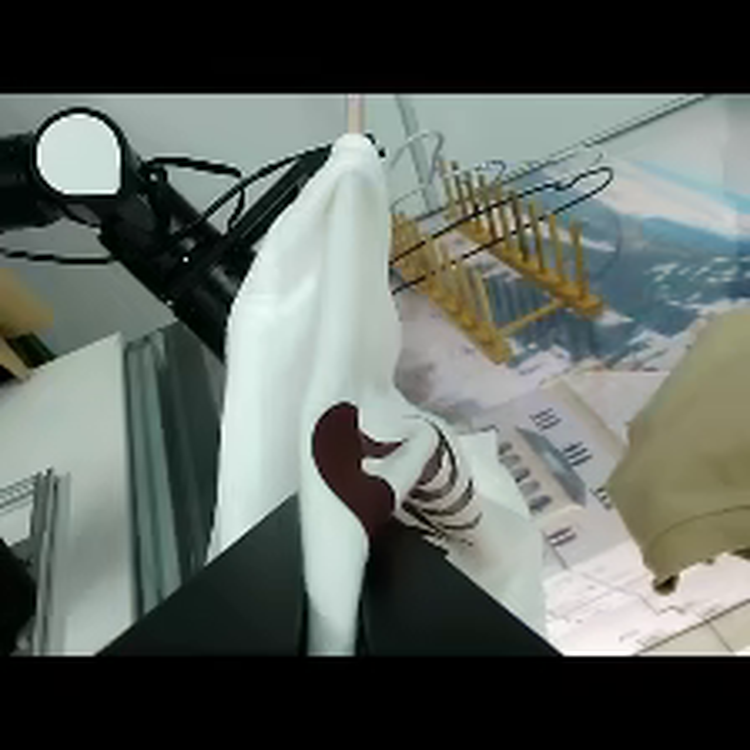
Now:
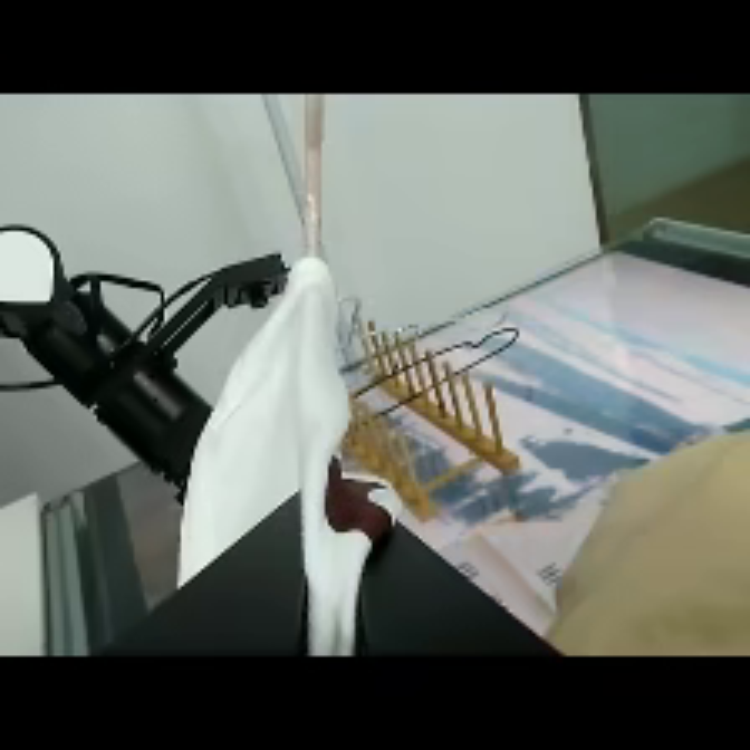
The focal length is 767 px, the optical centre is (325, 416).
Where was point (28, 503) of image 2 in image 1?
[111, 342]
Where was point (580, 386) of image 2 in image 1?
[678, 230]
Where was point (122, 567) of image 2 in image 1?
[199, 402]
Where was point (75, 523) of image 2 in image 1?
[156, 363]
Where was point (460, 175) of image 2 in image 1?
out of view
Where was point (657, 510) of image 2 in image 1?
[747, 349]
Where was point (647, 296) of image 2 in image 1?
out of view
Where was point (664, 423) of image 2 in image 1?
out of view
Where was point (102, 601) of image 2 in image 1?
[181, 431]
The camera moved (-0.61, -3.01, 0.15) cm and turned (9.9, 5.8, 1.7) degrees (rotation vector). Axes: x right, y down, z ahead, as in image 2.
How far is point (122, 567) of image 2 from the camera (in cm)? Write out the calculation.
In image 1: (199, 402)
Lens distortion: small
With the camera's turn undone = (199, 402) rotated by (-9.9, -5.8, -1.7) degrees = (117, 542)
Parallax in y = 542 − 567 = -25 px
Pixels from centre = 542 − 416 = 126 px
Depth = (focal length × move down − pixels from centre × move ahead) / parallax = (767 × (-3.01) − 126 × 0.15) / (-25) = (-2308.67 − 18.9) / (-25) = -2327.57 / (-25) = 93.1 cm
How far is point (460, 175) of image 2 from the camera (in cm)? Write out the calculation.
In image 1: out of view, so can't triangulate
Depth ≈ 119.9 cm
